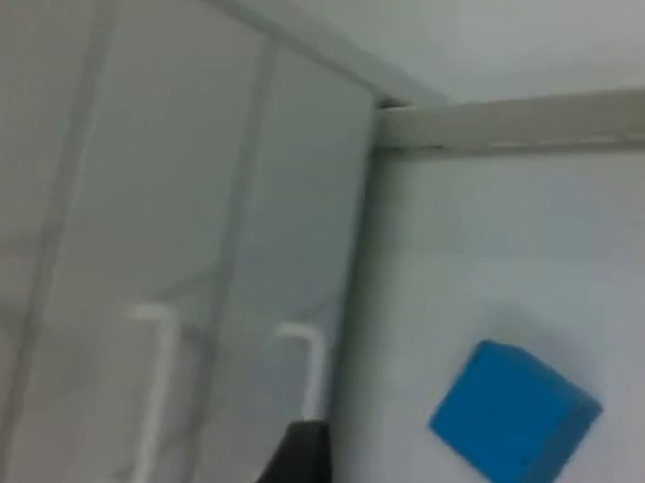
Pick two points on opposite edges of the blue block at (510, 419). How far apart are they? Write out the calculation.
Actual span ≈ 6.5 cm
Opposite edges: (456, 382), (568, 458)
Span in the image = √((568 − 456)² + (458 − 382)²) = 135 px
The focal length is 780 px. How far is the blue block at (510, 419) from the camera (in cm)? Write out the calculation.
Depth = focal length × actual span / span in the image = 780 × 6.5 / 135 = 37.6 cm
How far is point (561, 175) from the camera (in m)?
0.433
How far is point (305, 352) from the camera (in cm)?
36.4
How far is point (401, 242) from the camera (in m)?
0.483
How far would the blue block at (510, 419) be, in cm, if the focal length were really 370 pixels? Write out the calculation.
Depth = focal length × actual span / span in the image = 370 × 6.5 / 135 = 17.8 cm
